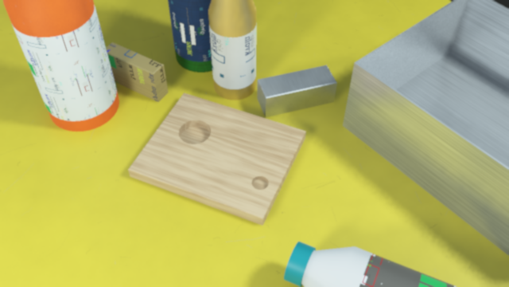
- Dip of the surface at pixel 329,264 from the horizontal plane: 28 degrees
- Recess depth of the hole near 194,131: 9 millimeters
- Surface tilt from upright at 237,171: 90 degrees
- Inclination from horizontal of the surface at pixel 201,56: 90 degrees
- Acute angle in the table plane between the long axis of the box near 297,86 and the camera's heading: 73 degrees
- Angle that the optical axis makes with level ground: 50 degrees
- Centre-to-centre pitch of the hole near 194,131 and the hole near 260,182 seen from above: 83 millimeters
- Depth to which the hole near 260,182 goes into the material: 5 millimeters
